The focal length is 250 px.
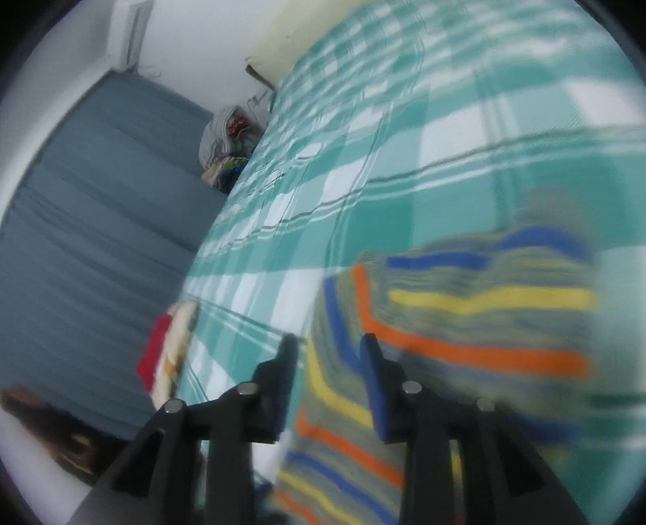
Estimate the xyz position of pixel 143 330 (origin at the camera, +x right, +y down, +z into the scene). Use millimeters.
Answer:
(-1253, 359, 1349)

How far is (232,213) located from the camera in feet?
2.714

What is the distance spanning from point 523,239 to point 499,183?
0.050 metres

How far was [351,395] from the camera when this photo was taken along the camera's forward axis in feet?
0.501

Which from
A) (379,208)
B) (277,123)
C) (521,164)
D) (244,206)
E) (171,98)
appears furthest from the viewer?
(171,98)

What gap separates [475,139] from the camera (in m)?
0.154

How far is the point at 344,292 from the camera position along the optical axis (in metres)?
0.202

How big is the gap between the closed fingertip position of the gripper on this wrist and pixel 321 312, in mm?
84

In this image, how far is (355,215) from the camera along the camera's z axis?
244 mm

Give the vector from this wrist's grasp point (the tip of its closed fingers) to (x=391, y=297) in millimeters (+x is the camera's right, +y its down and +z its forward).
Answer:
(44, -23, 36)

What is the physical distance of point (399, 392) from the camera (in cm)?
7.9

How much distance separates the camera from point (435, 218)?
0.164 m

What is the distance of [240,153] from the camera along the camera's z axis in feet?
5.919

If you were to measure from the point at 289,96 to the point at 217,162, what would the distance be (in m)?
0.967

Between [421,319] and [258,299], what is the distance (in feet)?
0.834

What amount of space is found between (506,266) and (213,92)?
7.984 ft

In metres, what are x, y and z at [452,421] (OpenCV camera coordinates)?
(0.042, 0.048, 0.065)

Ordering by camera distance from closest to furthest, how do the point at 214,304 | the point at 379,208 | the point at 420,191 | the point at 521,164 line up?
the point at 521,164
the point at 420,191
the point at 379,208
the point at 214,304

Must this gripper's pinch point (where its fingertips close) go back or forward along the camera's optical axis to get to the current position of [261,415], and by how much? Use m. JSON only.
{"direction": "back", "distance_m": 0.056}

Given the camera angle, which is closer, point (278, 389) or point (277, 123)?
point (278, 389)

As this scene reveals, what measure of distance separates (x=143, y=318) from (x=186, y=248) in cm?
59.6

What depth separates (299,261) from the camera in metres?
0.296

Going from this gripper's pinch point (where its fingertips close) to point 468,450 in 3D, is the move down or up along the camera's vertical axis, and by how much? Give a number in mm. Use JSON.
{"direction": "down", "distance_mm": 19}

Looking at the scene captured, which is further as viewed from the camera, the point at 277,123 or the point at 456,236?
the point at 277,123

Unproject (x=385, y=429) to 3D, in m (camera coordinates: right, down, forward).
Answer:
(0.019, 0.048, 0.068)

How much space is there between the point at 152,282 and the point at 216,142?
3.942 ft
